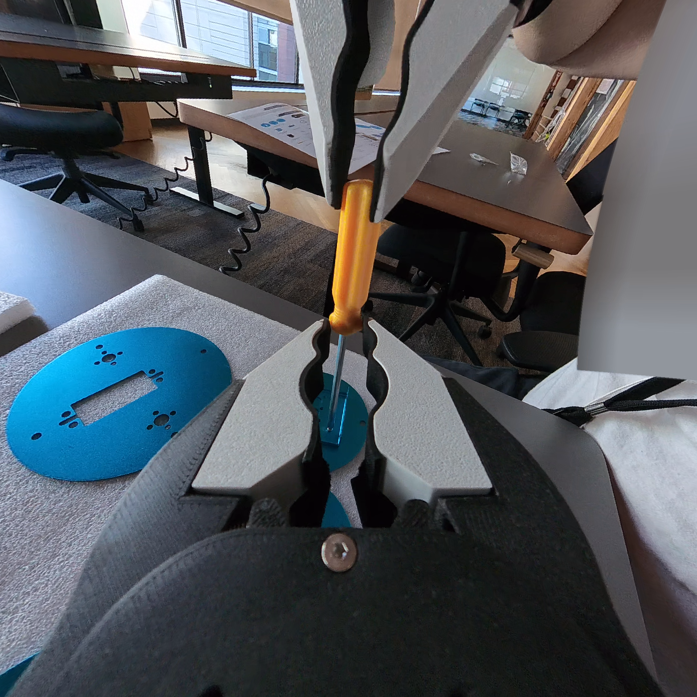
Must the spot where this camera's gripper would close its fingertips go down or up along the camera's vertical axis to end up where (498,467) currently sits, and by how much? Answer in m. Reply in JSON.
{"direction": "down", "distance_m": 0.042}

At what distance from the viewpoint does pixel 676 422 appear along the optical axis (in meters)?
0.196

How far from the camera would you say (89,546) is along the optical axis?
0.447 ft

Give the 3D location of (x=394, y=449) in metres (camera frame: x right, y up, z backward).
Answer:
(0.011, -0.025, -0.072)

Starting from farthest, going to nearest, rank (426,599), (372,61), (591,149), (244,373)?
1. (591,149)
2. (244,373)
3. (372,61)
4. (426,599)

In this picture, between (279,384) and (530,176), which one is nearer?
(279,384)

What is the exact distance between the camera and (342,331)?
145 millimetres

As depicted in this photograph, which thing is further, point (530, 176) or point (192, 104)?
point (530, 176)

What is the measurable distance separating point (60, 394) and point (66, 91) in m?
1.318

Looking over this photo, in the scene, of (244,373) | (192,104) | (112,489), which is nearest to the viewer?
(112,489)

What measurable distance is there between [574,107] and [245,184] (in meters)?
4.259

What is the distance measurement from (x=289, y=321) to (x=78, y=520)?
189 mm

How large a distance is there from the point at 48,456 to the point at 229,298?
0.564ft

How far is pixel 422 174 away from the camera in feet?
1.586

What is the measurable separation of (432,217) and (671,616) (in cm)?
50.5

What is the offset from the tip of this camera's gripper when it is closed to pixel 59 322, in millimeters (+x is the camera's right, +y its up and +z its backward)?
(-225, 6, -76)

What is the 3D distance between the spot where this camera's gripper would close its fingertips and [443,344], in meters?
1.341

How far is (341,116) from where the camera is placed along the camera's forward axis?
0.329 ft

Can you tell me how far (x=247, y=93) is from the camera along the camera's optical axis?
389.1 cm

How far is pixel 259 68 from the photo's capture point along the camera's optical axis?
4.184m

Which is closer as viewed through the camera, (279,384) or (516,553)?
(516,553)

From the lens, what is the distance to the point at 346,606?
4.4 centimetres

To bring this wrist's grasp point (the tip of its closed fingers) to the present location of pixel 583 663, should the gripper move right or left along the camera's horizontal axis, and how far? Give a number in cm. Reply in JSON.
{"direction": "right", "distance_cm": 3.2}

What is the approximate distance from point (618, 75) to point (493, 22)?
24.6 centimetres

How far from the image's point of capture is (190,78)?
4.355ft

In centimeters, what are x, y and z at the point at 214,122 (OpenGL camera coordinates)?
(-24.4, 41.2, -53.3)

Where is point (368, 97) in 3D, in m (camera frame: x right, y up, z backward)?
(0.336, 4.255, -4.964)
